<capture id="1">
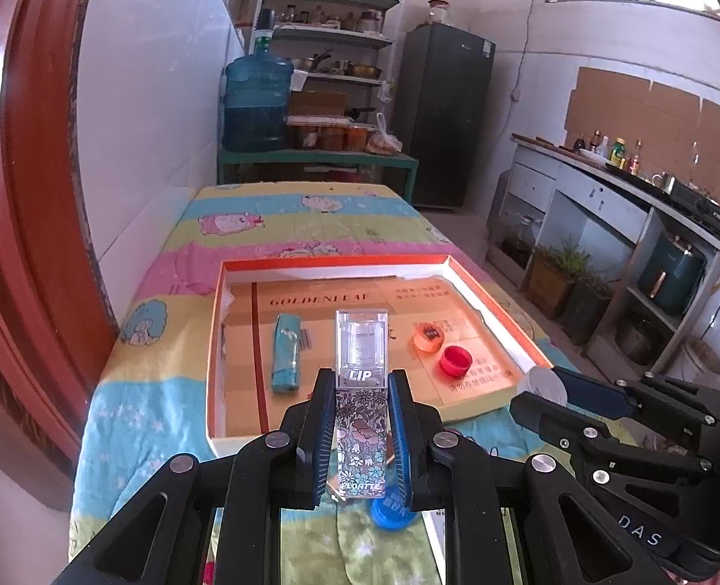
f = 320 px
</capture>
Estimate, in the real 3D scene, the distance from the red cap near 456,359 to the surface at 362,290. Approx. 0.141 metres.
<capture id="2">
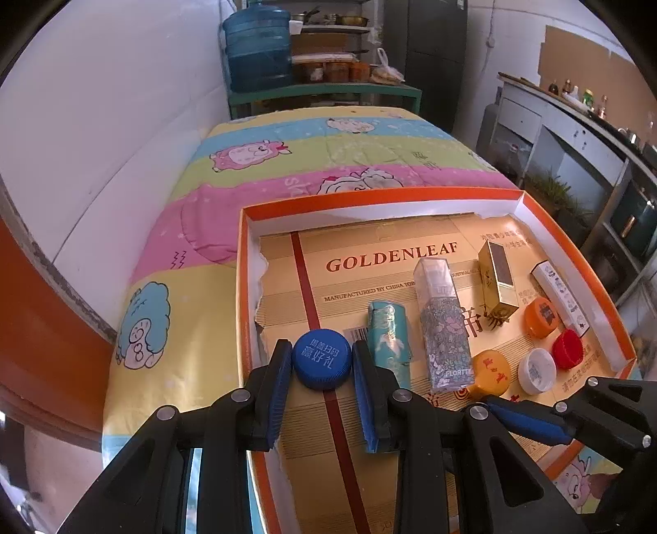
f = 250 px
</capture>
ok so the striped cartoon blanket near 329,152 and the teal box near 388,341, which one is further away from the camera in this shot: The striped cartoon blanket.
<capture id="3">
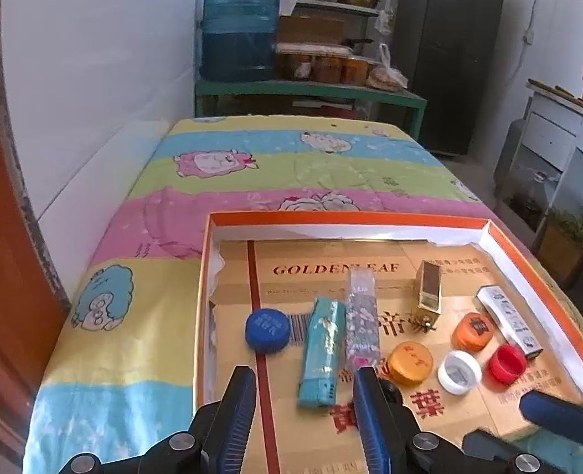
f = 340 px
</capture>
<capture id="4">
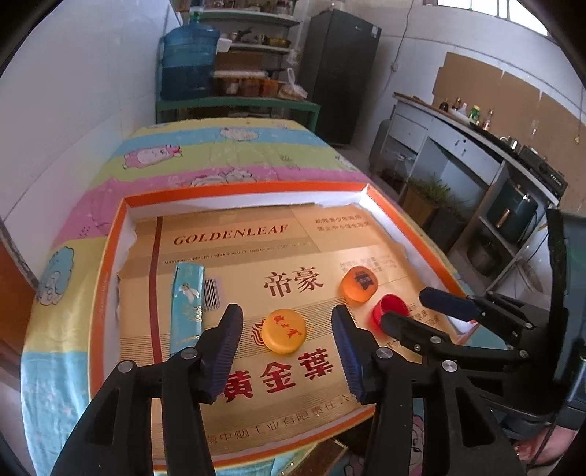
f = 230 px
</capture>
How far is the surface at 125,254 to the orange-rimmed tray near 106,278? Approx. 0.044 metres.
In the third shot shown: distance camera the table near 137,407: Approx. 0.171 metres.
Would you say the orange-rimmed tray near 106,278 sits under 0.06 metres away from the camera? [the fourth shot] No.
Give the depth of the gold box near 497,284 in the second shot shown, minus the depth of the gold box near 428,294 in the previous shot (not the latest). -0.102 metres.
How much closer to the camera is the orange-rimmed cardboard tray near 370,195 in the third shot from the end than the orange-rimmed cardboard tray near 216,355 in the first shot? 0.051 metres.
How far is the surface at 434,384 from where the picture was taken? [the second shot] Approx. 0.112 metres.
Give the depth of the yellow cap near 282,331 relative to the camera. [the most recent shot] Approx. 0.138 metres.
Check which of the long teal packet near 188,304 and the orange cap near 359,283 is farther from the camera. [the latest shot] The orange cap.
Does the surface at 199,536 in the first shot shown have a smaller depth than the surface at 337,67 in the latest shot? Yes.
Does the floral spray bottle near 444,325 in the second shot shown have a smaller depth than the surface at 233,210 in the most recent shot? Yes.
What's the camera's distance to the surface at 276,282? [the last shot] Approx. 0.177 metres.
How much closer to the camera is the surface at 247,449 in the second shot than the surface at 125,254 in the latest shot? 0.099 metres.
